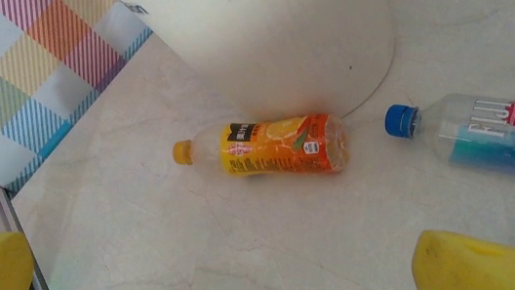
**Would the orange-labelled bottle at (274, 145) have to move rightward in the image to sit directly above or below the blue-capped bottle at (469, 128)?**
yes

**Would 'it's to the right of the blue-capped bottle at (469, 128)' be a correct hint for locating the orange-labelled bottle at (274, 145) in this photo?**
no

